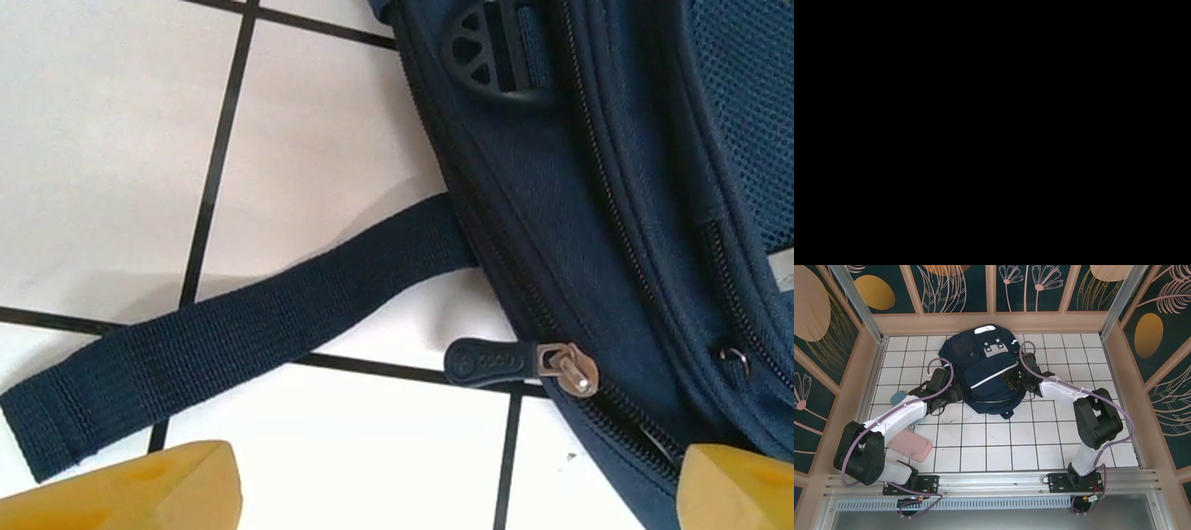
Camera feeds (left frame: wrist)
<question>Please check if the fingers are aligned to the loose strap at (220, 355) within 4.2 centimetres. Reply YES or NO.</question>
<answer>NO</answer>
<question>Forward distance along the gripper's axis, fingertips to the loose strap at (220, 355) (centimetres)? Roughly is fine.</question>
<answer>7 centimetres</answer>
